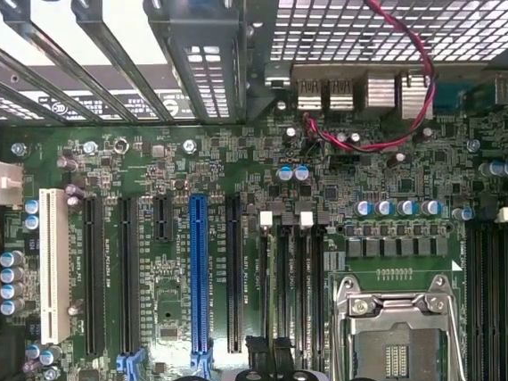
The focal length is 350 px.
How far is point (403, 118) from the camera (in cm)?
18.1
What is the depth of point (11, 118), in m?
0.189
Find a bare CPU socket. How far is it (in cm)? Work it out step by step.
Pixel: (396, 357)
Opposite edges: (333, 344), (459, 344)
Size in pixels = 459 - 333 = 126 px
True size ≈ 7.4 cm
Distance from the camera = focal length · true size / size in pixels = 350 · 7.4 / 126 = 20.6 cm
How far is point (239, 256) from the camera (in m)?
0.205
